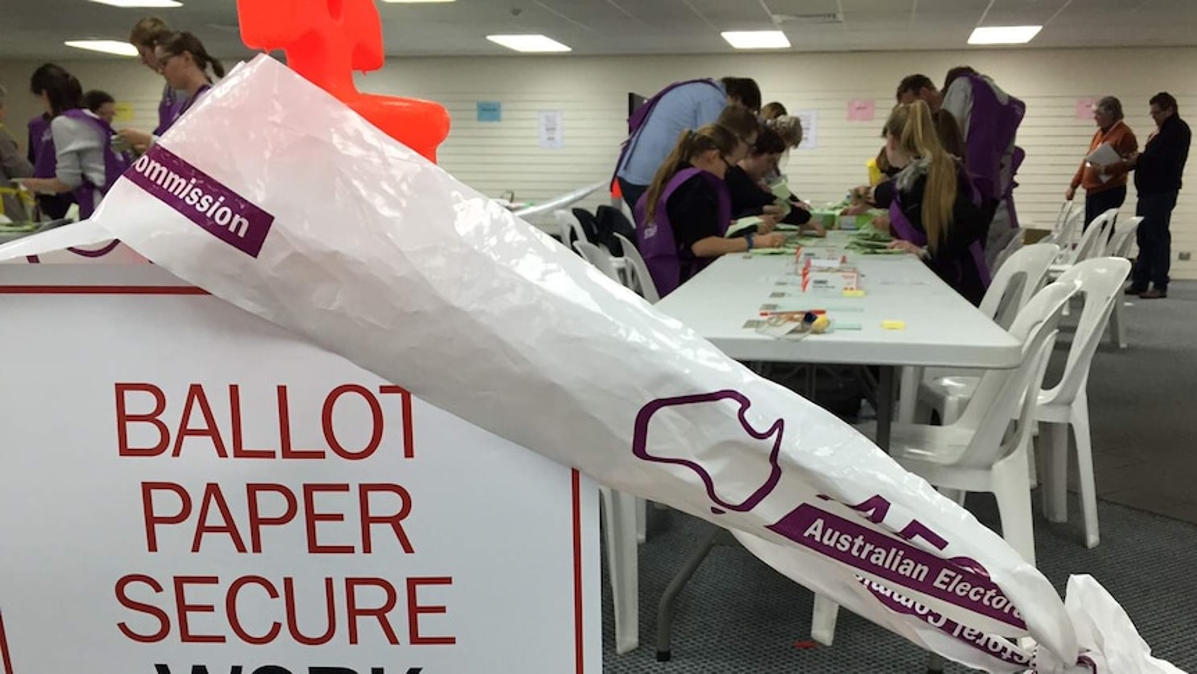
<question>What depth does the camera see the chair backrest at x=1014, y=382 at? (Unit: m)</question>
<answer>Relative to the camera, the chair backrest at x=1014, y=382 sits at a depth of 3.60 m.</answer>
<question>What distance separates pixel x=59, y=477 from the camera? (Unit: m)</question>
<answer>The depth at pixel x=59, y=477 is 1.85 m.</answer>
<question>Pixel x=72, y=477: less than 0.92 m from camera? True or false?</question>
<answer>false</answer>
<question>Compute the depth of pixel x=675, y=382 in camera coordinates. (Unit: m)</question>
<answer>The distance from the camera to pixel x=675, y=382 is 1.79 m.</answer>
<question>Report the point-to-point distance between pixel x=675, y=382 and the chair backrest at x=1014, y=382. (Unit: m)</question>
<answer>Between pixel x=675, y=382 and the chair backrest at x=1014, y=382, the distance is 2.12 m.</answer>
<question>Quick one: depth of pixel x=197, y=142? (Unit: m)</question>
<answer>Looking through the camera, pixel x=197, y=142 is about 1.79 m away.</answer>
